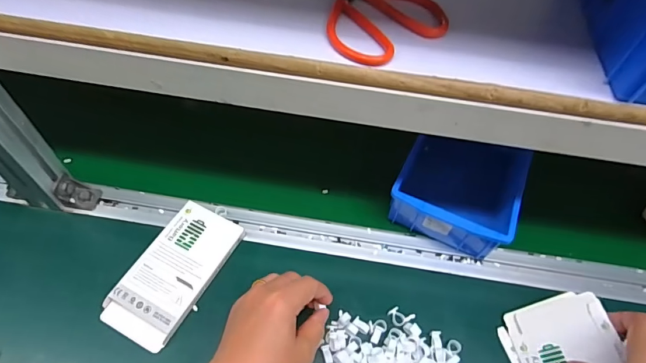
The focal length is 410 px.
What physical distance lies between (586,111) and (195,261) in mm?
378

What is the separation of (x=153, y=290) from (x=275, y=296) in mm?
159

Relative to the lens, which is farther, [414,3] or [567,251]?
[567,251]

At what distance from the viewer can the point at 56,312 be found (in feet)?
1.314

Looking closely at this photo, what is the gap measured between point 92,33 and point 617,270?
59.0 cm

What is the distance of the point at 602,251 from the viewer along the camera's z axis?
2.082ft

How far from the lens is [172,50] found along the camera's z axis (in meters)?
0.311

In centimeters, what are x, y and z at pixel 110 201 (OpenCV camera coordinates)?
(-25.7, 2.6, 48.4)

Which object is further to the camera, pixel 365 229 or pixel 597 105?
pixel 365 229

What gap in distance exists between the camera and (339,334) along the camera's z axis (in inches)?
15.83

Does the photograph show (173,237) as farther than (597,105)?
Yes

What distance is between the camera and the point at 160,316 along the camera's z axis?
1.290ft

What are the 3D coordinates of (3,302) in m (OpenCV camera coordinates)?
(-0.325, 0.124, 0.401)

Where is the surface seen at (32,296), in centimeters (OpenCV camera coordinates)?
(-30.0, 12.0, 40.9)

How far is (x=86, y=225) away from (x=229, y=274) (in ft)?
0.592

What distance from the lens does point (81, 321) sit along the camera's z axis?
39.8 cm

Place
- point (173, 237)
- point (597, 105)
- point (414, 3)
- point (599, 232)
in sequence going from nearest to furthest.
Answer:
point (597, 105), point (414, 3), point (173, 237), point (599, 232)

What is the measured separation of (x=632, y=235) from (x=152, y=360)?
0.654 m

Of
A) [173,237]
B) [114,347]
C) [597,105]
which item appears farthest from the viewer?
[173,237]

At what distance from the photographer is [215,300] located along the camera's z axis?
1.398 ft

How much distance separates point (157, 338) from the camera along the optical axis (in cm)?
38.8

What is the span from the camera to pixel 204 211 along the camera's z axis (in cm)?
46.4

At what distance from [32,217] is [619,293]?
69.0cm
